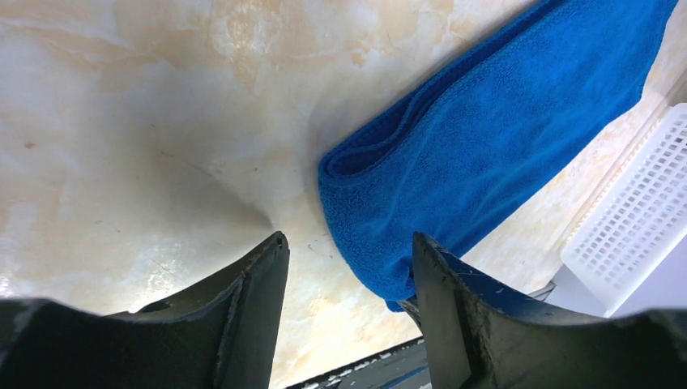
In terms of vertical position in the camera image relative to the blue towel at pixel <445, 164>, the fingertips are further down.
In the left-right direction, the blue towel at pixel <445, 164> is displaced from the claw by 51 millimetres to the right.
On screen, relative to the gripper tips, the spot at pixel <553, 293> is lower.
